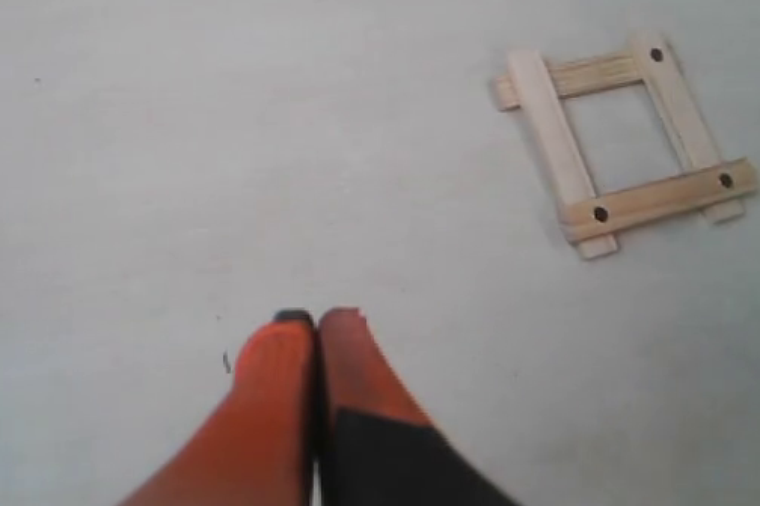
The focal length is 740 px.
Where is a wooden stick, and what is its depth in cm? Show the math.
Location: (623, 210)
Edges: (654, 182), (664, 217)
Span in the image = sqrt((664 - 654)^2 + (217 - 182)^2) = 36 px
Physical span ≈ 1.8 cm
Depth = focal length * physical span / span in the image = 740 * 1.8 / 36 = 37.0 cm
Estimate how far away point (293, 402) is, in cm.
8.7
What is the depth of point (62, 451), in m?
0.28
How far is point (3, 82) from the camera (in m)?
0.34
